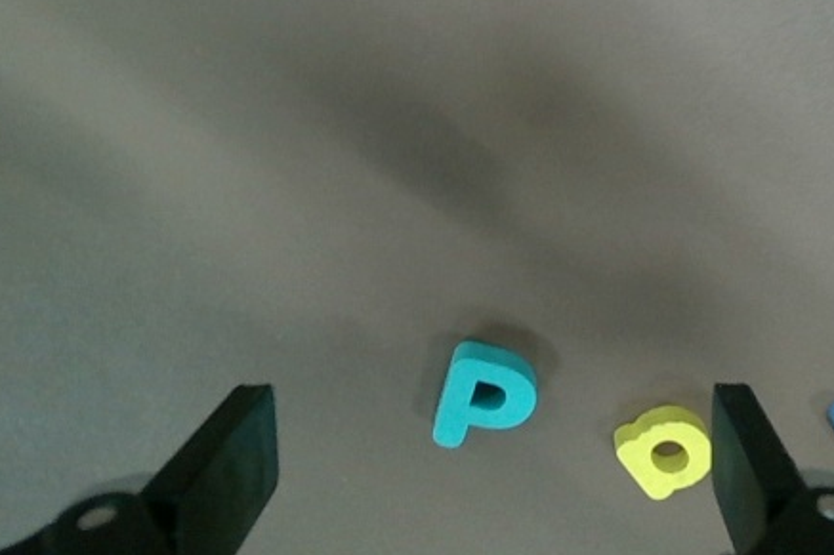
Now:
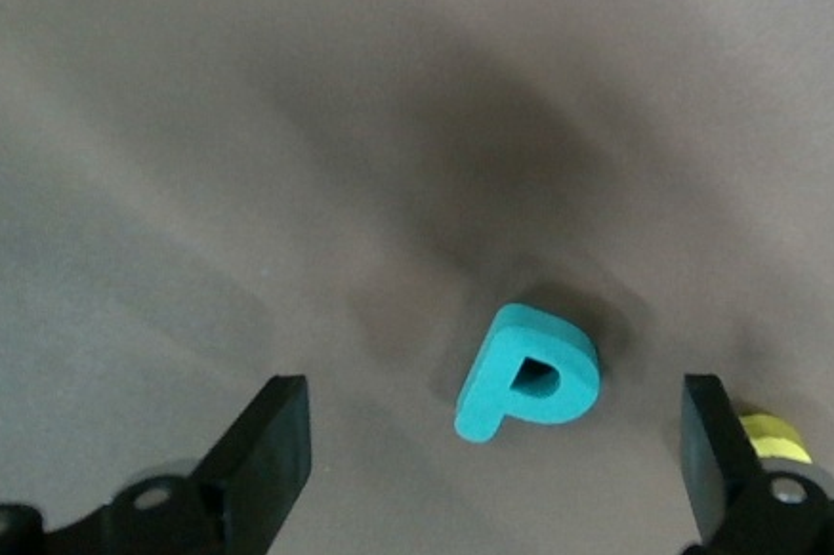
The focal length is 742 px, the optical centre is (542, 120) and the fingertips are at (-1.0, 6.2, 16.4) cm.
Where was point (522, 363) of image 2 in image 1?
[475, 385]
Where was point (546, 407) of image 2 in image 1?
[498, 416]
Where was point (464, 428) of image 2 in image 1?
[440, 436]
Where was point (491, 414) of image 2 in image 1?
[459, 425]
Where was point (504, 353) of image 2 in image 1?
[462, 379]
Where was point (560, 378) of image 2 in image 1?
[505, 395]
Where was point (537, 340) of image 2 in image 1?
[485, 368]
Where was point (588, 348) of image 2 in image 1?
[526, 370]
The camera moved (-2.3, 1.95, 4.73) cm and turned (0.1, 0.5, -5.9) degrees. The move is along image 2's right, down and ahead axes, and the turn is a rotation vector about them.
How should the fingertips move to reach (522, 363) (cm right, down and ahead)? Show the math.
Same point in image 1: (475, 385)
Lens distortion: small
With the camera's turn undone = (475, 385) rotated by (-0.1, -0.5, 5.9) degrees = (441, 378)
Parallax in x = 441 - 522 = -81 px
Pixels from centre = 441 - 542 = -101 px
Depth = (focal length × move right - pixels from centre × move ahead) / parallax = (742 × (-2.3) - (-101) × 4.73) / (-81) = (-1706.6 - (-477.73)) / (-81) = -1228.87 / (-81) = 15.2 cm
Right of the camera = (x - centre x) × depth / focal length = (522 - 542) × 15.2 / 742 = -0.4 cm
Down from the camera = (y - centre y) × depth / focal length = (363 - 120) × 15.2 / 742 = 5.0 cm
Offset = (right, down, depth) - fingertips = (-0.4, 5.0, 15.2) - (-1.0, 6.2, 16.4) = (0.6, -1.2, -1.2) cm
Would closing now pinch that exact spot? maybe
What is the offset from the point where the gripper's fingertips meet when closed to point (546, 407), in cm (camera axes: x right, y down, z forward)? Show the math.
Same point in image 1: (498, 416)
Lens distortion: small
With the camera's turn undone = (498, 416) rotated by (-0.1, -0.5, 5.9) degrees = (461, 411)
Parallax in x = 461 - 546 = -85 px
Pixels from centre = 461 - 542 = -81 px
Depth = (focal length × move right - pixels from centre × move ahead) / parallax = (742 × (-2.3) - (-81) × 4.73) / (-85) = (-1706.6 - (-383.13)) / (-85) = -1323.47 / (-85) = 15.6 cm
Right of the camera = (x - centre x) × depth / focal length = (546 - 542) × 15.6 / 742 = 0.1 cm
Down from the camera = (y - centre y) × depth / focal length = (407 - 120) × 15.6 / 742 = 6.0 cm
Offset = (right, down, depth) - fingertips = (0.1, 6.0, 15.6) - (-1.0, 6.2, 16.4) = (1.1, -0.2, -0.8) cm
Would closing now pinch that exact spot? yes
